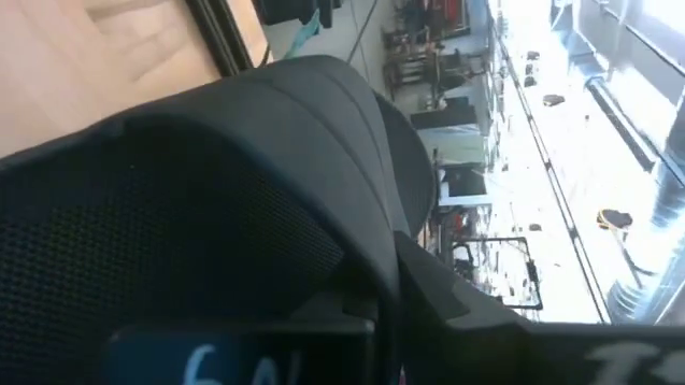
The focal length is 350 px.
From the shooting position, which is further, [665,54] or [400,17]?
[400,17]

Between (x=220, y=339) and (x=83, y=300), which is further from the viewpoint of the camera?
(x=83, y=300)

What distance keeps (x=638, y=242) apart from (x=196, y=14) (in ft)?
12.68

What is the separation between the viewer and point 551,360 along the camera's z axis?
0.116ft

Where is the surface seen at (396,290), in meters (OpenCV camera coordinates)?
(0.011, 0.021, 0.075)

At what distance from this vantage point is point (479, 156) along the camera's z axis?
4278 mm

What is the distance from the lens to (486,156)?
4.27m

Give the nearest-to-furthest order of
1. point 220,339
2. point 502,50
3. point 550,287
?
point 220,339
point 550,287
point 502,50

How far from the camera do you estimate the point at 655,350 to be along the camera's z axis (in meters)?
0.04

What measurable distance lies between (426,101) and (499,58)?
1.03 metres

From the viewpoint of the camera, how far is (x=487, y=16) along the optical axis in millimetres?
4482

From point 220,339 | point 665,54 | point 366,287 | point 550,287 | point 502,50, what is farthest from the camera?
point 502,50

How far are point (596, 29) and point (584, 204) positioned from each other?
74.82 inches

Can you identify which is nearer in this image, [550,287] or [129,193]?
[129,193]

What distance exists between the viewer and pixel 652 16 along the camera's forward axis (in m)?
2.96

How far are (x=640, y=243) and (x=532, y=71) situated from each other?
2277 mm

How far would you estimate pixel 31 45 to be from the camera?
176mm

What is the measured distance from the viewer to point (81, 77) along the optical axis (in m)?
0.20

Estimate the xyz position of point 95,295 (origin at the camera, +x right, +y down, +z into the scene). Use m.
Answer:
(-0.057, 0.024, 0.079)

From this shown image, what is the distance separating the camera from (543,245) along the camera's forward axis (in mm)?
3728

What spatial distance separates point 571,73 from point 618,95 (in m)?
0.62

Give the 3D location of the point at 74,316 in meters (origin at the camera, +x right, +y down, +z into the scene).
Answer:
(-0.060, 0.028, 0.077)

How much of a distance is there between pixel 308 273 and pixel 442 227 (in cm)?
415.0
